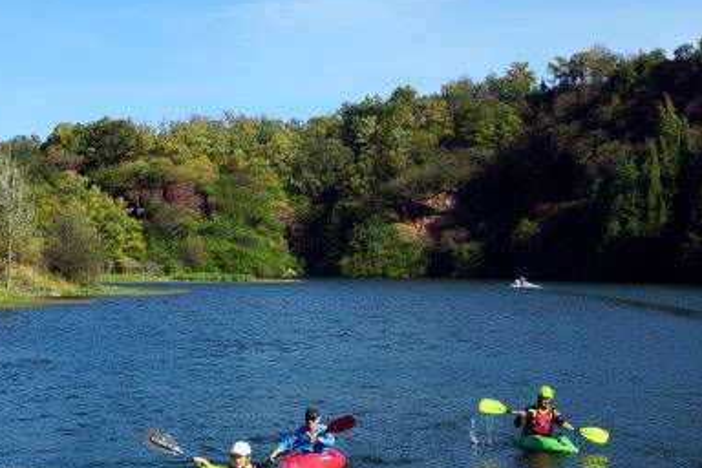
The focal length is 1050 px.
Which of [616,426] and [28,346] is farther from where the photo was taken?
[28,346]

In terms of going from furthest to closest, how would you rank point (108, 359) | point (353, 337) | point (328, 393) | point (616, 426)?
point (353, 337) → point (108, 359) → point (328, 393) → point (616, 426)

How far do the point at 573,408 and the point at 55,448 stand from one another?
16509 millimetres

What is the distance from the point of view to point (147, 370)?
42.1 m

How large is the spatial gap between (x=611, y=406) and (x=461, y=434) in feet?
22.8

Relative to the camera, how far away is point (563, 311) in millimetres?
73169

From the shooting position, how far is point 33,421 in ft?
100

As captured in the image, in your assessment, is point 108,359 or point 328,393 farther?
point 108,359

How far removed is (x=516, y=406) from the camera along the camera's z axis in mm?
34718

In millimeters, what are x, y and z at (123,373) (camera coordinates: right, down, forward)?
(-8986, 5526, 41019)

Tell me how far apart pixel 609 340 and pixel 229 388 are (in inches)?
947

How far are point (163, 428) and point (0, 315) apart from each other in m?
40.8

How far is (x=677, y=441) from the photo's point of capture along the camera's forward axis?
28.5 metres

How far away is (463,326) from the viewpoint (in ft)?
209

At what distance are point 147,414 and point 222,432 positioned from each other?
151 inches

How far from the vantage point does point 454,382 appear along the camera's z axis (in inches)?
1561

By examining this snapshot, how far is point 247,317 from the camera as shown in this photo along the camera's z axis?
2775 inches

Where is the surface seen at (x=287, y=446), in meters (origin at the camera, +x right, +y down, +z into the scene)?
(-1.45, 4.90, 23.95)

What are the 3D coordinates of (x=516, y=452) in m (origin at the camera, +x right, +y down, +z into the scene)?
(4.31, 5.71, 27.38)

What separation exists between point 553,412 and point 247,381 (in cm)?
1515

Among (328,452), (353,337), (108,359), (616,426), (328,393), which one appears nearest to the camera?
(328,452)

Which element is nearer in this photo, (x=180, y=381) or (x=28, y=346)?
(x=180, y=381)

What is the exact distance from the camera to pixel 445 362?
4560cm
